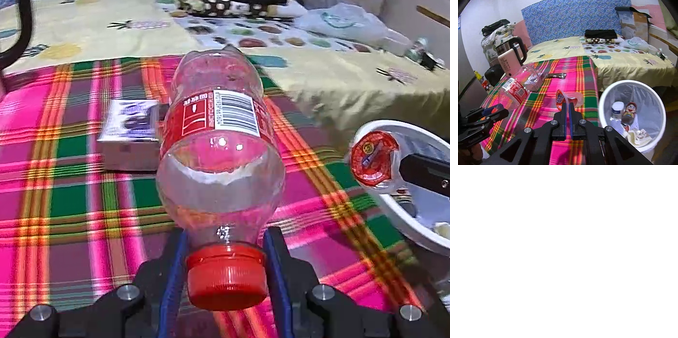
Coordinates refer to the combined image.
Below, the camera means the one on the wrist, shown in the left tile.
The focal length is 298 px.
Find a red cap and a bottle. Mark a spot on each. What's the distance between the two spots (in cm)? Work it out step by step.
Red cap: at (227, 276), depth ≈ 9.5 cm
Bottle: at (221, 160), depth ≈ 11.5 cm
Offset in the image plane ≈ 3.9 cm
Depth offset = 11.5 - 9.5 = 2.0 cm
Total distance = √(offset in the image plane² + depth offset²) = √(3.9² + 2.0²) = 4.4 cm
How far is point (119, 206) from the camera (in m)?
0.234
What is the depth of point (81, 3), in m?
1.010
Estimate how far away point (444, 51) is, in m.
0.997
